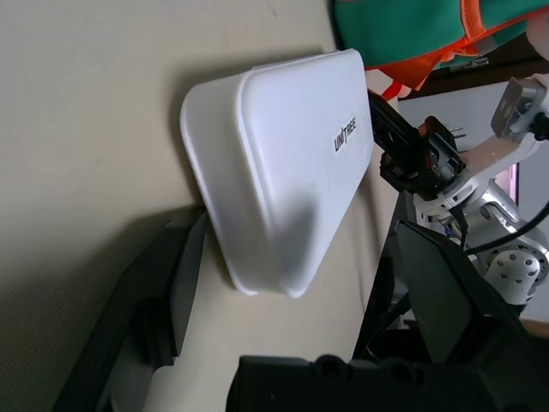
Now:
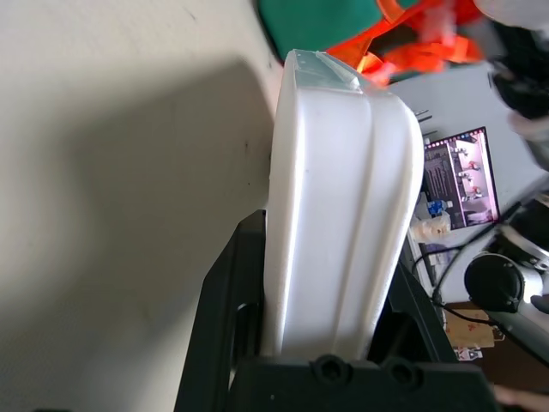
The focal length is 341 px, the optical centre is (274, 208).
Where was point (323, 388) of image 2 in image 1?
on the gripper
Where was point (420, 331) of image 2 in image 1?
on the gripper
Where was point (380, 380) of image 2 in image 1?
on the gripper
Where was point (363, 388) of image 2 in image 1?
on the gripper
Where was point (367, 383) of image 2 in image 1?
on the gripper
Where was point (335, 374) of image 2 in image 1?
on the gripper
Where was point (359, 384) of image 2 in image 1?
on the gripper
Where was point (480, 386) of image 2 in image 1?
on the gripper
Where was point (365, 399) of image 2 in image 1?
on the gripper
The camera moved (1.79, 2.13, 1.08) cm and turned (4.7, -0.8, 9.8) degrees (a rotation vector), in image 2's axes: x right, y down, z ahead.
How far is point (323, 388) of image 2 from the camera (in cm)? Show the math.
In image 1: it moves with the camera, so can't triangulate
Depth by eye ≈ 5.8 cm
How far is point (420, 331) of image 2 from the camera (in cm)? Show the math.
In image 1: it moves with the camera, so can't triangulate
Depth by eye ≈ 7.8 cm
